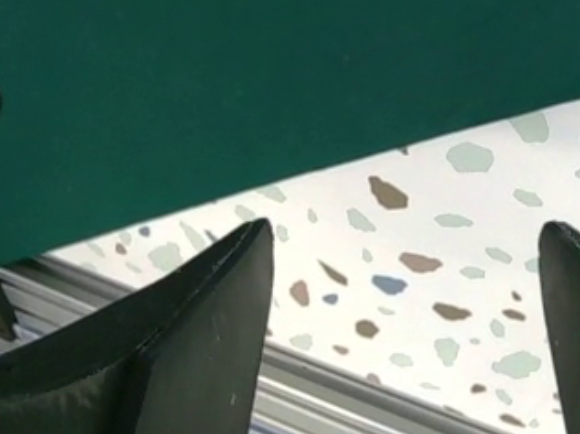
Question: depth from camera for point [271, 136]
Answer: 0.318 meters.

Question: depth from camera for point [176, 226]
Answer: 0.408 meters.

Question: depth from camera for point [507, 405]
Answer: 0.358 meters.

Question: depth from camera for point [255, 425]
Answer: 0.510 meters.

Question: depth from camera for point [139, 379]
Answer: 0.082 meters.

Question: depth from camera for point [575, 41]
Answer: 0.211 meters.

